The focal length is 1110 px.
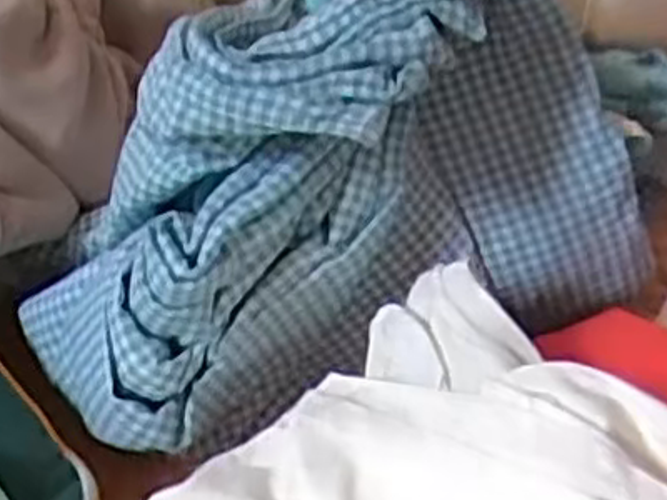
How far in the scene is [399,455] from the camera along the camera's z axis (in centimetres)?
47.1

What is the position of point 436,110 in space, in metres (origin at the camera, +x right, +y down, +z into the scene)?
(0.054, -0.074, 0.590)

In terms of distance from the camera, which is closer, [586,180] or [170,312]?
[170,312]

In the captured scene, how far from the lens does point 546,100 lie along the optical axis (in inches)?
23.18

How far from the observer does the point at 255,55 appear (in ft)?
1.569

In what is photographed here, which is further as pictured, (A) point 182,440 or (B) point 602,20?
(B) point 602,20

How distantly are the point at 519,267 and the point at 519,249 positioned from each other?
11mm

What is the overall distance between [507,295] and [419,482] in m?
0.183

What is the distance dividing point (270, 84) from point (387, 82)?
52mm

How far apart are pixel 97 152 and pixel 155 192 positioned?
103mm

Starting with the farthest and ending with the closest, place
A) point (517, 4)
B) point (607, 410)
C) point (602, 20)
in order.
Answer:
1. point (602, 20)
2. point (517, 4)
3. point (607, 410)

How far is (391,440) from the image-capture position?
1.576 feet

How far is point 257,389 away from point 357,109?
17.7cm

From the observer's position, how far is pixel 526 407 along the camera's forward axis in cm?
45.0

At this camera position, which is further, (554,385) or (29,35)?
(29,35)

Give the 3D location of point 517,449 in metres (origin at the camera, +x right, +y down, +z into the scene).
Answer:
(0.071, 0.077, 0.440)

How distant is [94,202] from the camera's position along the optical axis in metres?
0.617

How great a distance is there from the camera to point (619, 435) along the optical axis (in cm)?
43.7

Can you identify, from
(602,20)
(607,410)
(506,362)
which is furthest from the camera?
(602,20)

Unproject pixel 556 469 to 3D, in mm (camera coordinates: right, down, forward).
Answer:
(83, 81, 425)

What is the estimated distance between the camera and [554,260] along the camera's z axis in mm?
603

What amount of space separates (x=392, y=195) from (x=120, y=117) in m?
0.192

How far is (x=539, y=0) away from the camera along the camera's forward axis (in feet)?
1.848
